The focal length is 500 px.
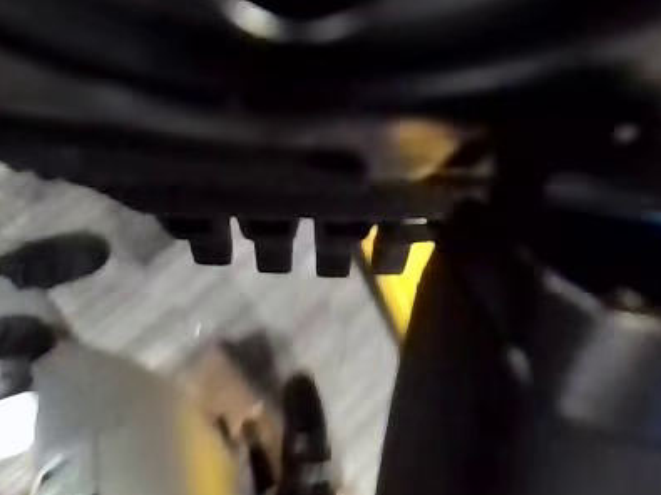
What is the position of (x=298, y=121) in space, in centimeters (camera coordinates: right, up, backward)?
(-0.4, 1.4, -5.9)

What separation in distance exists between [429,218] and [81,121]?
0.171 ft

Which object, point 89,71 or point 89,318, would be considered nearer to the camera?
point 89,71

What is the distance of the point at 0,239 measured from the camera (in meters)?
0.648

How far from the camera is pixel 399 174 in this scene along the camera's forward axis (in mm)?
67

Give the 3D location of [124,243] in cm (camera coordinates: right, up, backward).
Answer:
(-29.9, 0.5, -72.1)

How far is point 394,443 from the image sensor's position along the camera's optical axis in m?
0.071

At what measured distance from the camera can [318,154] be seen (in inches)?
2.49

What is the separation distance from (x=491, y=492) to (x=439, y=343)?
1.8 cm

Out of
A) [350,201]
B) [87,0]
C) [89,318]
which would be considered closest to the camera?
[87,0]

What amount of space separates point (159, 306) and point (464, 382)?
2.422 ft

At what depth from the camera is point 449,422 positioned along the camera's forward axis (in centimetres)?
6.2

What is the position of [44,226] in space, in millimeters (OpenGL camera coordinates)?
(-386, 27, -668)

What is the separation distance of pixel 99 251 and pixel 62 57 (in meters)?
0.645

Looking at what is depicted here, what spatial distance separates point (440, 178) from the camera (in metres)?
0.067

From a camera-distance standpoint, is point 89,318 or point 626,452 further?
point 89,318

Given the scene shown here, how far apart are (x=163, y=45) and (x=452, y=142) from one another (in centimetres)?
3.4

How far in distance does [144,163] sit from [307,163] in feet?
0.069

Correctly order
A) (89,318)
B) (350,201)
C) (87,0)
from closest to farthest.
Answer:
(87,0), (350,201), (89,318)

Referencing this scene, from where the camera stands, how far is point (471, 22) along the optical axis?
5.2cm

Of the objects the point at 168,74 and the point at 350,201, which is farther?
the point at 350,201

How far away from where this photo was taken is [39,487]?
0.199m

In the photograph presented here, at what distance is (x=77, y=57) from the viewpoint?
0.054 metres
